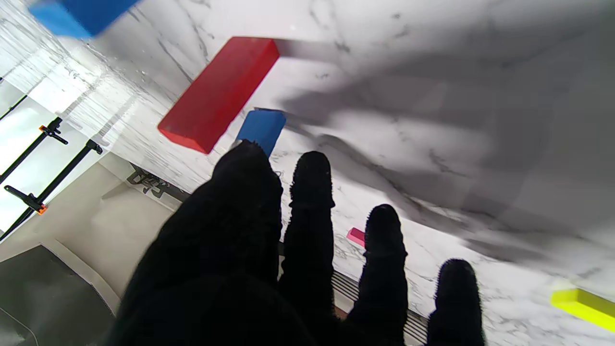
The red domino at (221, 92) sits 78 mm from the camera.
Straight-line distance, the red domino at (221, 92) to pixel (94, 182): 988 mm.
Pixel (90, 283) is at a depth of 725 mm.
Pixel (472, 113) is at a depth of 71 mm.
